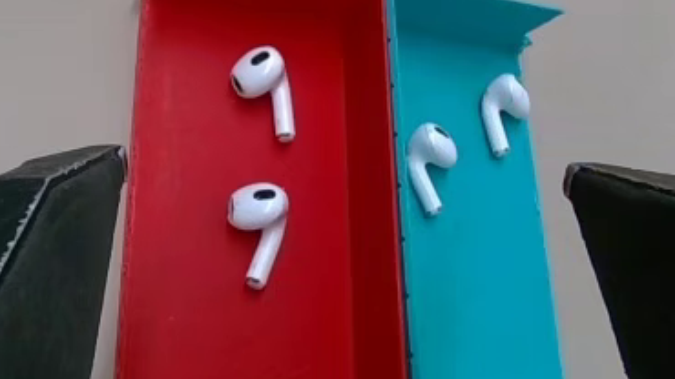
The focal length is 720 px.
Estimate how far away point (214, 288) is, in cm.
21.1
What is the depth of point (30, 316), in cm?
6.8
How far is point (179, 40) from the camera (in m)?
0.238
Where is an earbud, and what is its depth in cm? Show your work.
Location: (259, 75)
Edge pixels: (243, 56), (293, 112)
Apparent size = sqrt((293 - 243)^2 + (112 - 56)^2) = 75 px
Physical size: about 2.4 cm
Distance = focal length * physical size / apparent size = 720 * 2.4 / 75 = 23.0 cm
